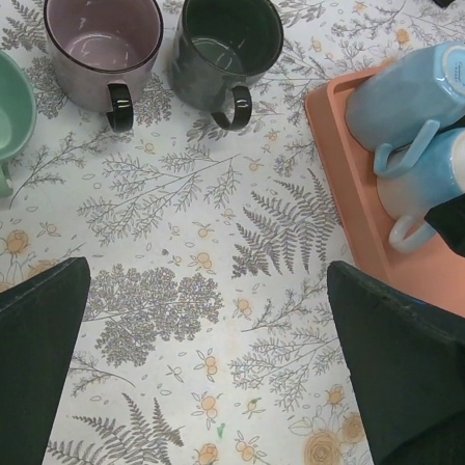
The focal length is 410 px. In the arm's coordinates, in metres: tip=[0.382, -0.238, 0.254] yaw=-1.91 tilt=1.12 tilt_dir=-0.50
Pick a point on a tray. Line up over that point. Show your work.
Tray: at (434, 275)
Spot straight below the gripper: (128, 291)
Offset right in the image ~ 0.329 m
Offset up in the image ~ 0.021 m
Image right, in the arm's axes = (cos(yaw), sin(yaw)) = (cos(-1.91), sin(-1.91)) = (-0.333, -0.943)
Image up, in the arm's axes = (-sin(yaw), cos(yaw)) = (0.943, -0.333)
Move = offset right * image right + offset up * image up = 0.329 * (-0.333, -0.943) + 0.021 * (0.943, -0.333) = (-0.090, -0.317) m
Target = tip + move = (0.382, -0.238) + (-0.090, -0.317) = (0.292, -0.555) m
Distance to move = sqrt((-0.090)**2 + (-0.317)**2) = 0.330 m
Already lined up (within 0.02 m)? 0.330 >= 0.02, so no
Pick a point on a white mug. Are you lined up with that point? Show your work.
White mug: at (464, 156)
Spot straight below the gripper: (128, 291)
Offset right in the image ~ 0.278 m
Offset up in the image ~ 0.119 m
Image right, in the arm's axes = (cos(yaw), sin(yaw)) = (cos(-1.91), sin(-1.91)) = (-0.333, -0.943)
Image up, in the arm's axes = (-sin(yaw), cos(yaw)) = (0.943, -0.333)
Move = offset right * image right + offset up * image up = 0.278 * (-0.333, -0.943) + 0.119 * (0.943, -0.333) = (0.020, -0.302) m
Target = tip + move = (0.382, -0.238) + (0.020, -0.302) = (0.402, -0.540) m
Distance to move = sqrt(0.020**2 + (-0.302)**2) = 0.303 m
Lined up (within 0.02 m)? 0.303 >= 0.02, so no
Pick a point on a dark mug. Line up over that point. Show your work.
Dark mug: at (229, 38)
Spot straight below the gripper: (128, 291)
Offset right in the image ~ 0.085 m
Offset up in the image ~ 0.250 m
Image right, in the arm's axes = (cos(yaw), sin(yaw)) = (cos(-1.91), sin(-1.91)) = (-0.333, -0.943)
Image up, in the arm's axes = (-sin(yaw), cos(yaw)) = (0.943, -0.333)
Move = offset right * image right + offset up * image up = 0.085 * (-0.333, -0.943) + 0.250 * (0.943, -0.333) = (0.207, -0.163) m
Target = tip + move = (0.382, -0.238) + (0.207, -0.163) = (0.589, -0.401) m
Distance to move = sqrt(0.207**2 + (-0.163)**2) = 0.263 m
Already lined up (within 0.02 m)? 0.263 >= 0.02, so no
